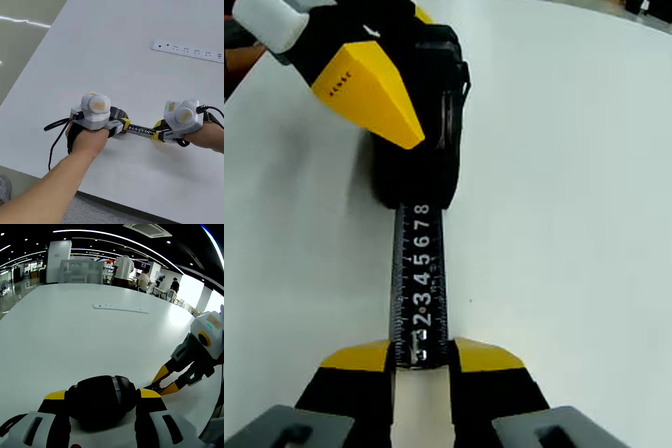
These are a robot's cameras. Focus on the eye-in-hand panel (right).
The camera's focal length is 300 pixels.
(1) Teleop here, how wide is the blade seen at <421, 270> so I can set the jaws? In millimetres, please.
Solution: 22mm
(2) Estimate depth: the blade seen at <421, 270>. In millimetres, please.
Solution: 132mm
